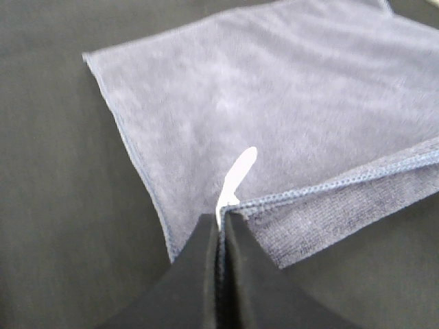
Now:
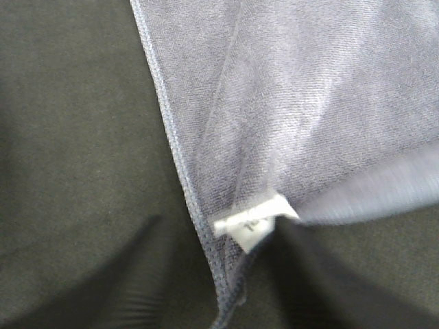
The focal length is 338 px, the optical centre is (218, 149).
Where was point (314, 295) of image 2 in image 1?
on the gripper
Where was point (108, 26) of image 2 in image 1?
[103, 186]
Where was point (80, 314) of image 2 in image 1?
on the gripper
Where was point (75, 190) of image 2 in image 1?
out of view
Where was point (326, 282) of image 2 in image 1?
on the gripper
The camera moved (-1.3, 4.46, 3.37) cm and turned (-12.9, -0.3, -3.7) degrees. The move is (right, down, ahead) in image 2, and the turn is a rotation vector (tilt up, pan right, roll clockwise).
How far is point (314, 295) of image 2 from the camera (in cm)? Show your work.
Match in image 1: it moves with the camera, so can't triangulate
Depth: about 7.7 cm
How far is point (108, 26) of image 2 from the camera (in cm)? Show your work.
Match in image 1: (103, 186)
Lens distortion: small
Corrected for the turn = (103, 186) rotated by (12.9, 0.3, 3.7) degrees = (105, 102)
Disparity in y = 102 - 26 = 76 px
Pixels from centre = 102 - 149 = -47 px
Depth = (focal length * move down - pixels from centre * move ahead) / disparity = (338 * 4.46 - (-47) * 3.37) / 76 = (1507.48 - (-158.39)) / 76 = 1665.87 / 76 = 21.9 cm
